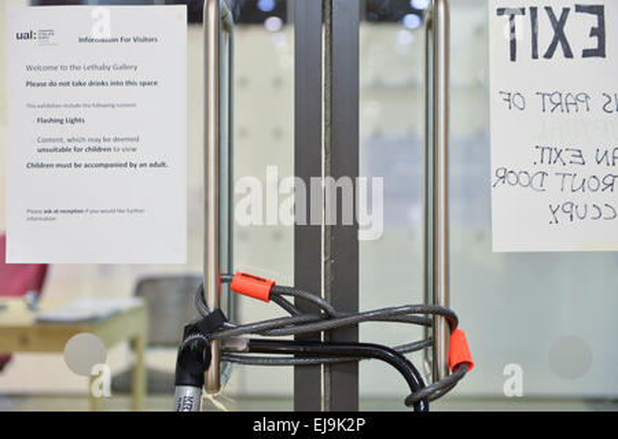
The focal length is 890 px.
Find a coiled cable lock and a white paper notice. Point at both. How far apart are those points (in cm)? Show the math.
Coiled cable lock: at (306, 350), depth ≈ 101.0 cm
White paper notice: at (96, 135), depth ≈ 104.9 cm
Gap in the image plane ≈ 35.1 cm
Depth gap = 104.9 - 101.0 = 3.9 cm
Total distance = √(gap in the image plane² + depth gap²) = √(35.1² + 3.9²) = 35.3 cm
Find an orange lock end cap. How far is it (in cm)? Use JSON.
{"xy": [253, 286], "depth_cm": 99.8}
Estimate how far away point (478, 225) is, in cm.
105.1
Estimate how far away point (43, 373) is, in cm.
107.6
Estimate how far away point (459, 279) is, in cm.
106.6
